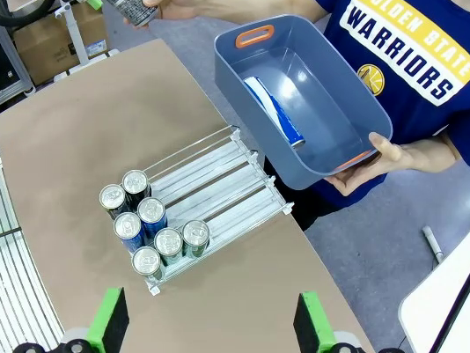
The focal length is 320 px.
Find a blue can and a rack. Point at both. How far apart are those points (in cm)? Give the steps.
Blue can: pixel (128, 225), depth ~ 57.2 cm
Rack: pixel (213, 181), depth ~ 76.2 cm
Offset across the image ~ 18.8 cm
Depth offset = 76.2 - 57.2 = 19.0 cm
Straight-line distance = sqrt(offset across the image**2 + depth offset**2) = sqrt(18.8**2 + 19.0**2) = 26.7 cm
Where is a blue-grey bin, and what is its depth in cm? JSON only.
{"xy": [328, 104], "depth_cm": 53.1}
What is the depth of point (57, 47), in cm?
166.5
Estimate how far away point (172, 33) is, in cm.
204.4
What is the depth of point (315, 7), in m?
0.54
